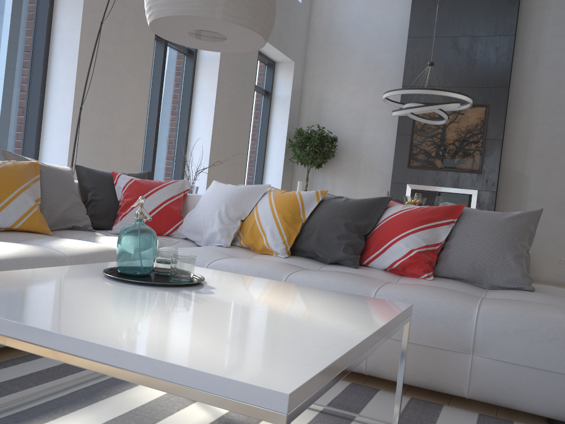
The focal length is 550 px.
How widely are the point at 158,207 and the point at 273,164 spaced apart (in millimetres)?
5583

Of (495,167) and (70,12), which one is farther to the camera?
(495,167)

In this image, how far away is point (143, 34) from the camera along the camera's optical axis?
5440mm

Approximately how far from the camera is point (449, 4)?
809 centimetres

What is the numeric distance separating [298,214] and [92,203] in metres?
1.38

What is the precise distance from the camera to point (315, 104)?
9.21 meters

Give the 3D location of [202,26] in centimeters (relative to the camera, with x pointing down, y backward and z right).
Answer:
(-81, -240, -35)

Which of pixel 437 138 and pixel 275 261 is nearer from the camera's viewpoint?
pixel 275 261

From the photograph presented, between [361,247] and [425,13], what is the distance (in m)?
6.37

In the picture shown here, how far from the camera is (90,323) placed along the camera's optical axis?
1148 millimetres

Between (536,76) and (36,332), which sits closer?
(36,332)

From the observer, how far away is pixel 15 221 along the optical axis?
276 cm

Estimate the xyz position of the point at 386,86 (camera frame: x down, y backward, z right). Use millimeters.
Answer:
(-1998, -8749, 1653)

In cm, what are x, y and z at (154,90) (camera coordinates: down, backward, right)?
(-141, -635, -148)

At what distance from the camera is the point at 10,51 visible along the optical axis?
15.2ft

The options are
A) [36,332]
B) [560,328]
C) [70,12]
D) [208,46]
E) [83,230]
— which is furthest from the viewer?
[70,12]

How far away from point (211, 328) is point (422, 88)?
204 inches

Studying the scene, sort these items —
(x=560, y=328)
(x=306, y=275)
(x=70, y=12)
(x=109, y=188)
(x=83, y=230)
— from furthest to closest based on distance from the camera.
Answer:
(x=70, y=12)
(x=109, y=188)
(x=83, y=230)
(x=306, y=275)
(x=560, y=328)

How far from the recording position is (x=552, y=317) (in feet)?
6.83

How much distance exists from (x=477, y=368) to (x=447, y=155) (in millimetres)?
6301

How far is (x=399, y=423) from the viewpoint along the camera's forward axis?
1.93m

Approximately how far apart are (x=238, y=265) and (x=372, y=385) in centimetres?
81

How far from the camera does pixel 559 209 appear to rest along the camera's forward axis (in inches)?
304
